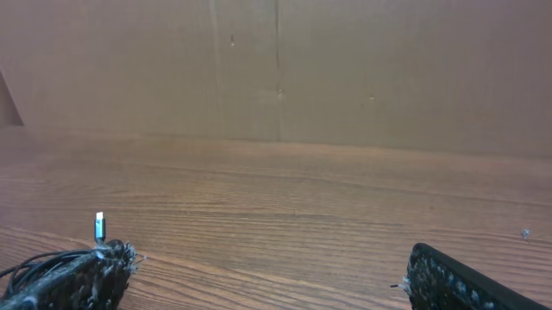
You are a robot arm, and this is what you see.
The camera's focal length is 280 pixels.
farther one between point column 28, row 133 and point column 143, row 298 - Point column 28, row 133
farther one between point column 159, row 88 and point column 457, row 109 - Point column 159, row 88
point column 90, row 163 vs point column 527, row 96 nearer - Point column 527, row 96
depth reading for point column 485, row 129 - 21 inches
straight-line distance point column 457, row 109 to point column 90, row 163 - 30 inches
